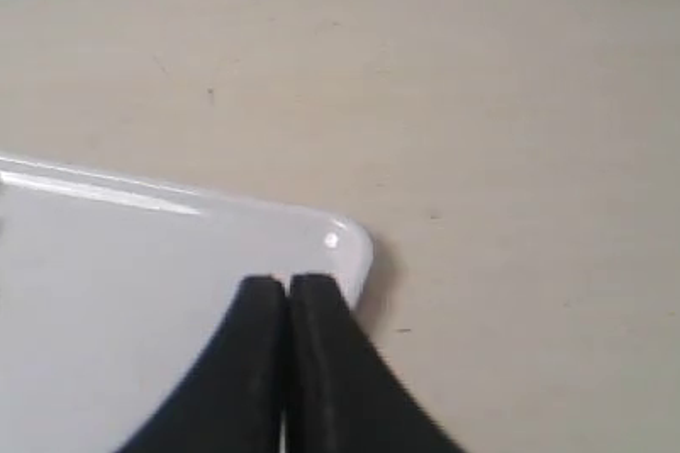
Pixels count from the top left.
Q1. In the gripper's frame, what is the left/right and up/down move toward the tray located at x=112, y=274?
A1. left: 8.1cm, down: 13.7cm

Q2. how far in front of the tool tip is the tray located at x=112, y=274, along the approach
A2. 24.2cm

